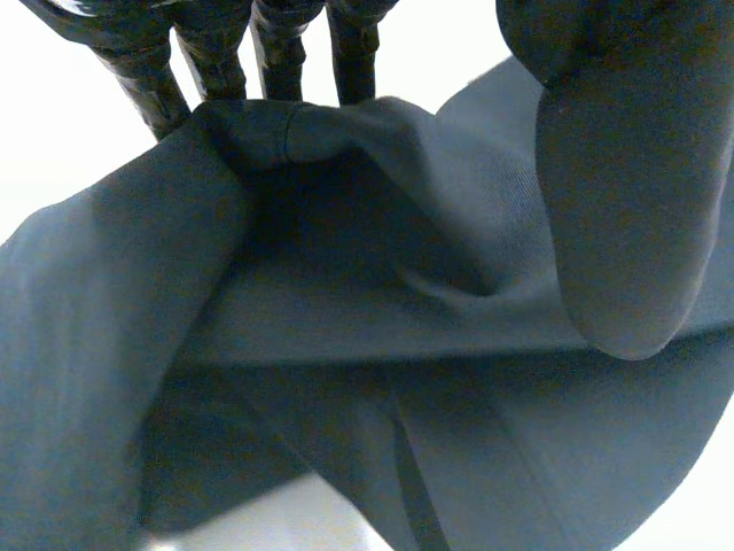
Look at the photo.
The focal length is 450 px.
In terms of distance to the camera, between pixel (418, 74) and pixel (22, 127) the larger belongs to pixel (418, 74).
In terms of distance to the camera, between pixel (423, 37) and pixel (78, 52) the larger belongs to pixel (423, 37).
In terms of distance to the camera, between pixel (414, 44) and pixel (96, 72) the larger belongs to pixel (414, 44).
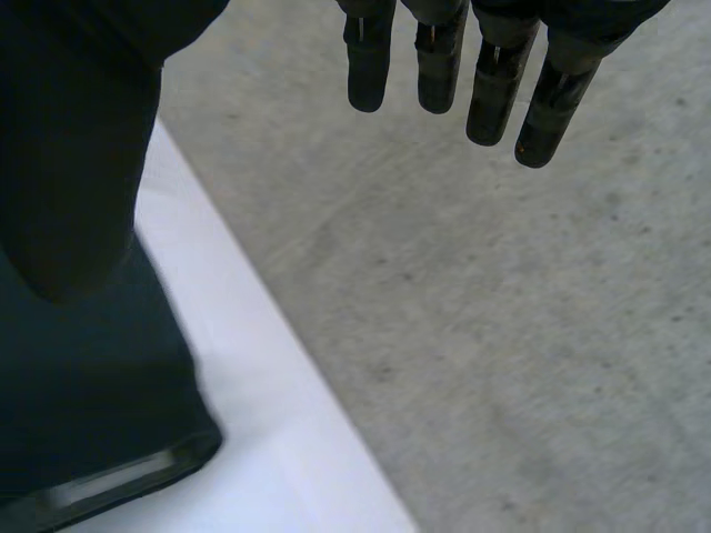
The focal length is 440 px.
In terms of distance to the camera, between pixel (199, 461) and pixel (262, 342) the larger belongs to pixel (262, 342).
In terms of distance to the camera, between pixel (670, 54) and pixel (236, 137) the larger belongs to pixel (236, 137).
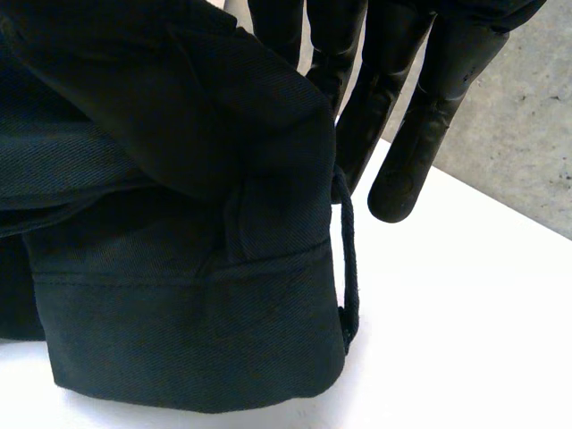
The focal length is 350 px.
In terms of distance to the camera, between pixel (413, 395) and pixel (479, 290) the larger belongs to pixel (479, 290).
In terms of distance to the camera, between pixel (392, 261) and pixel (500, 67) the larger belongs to pixel (500, 67).
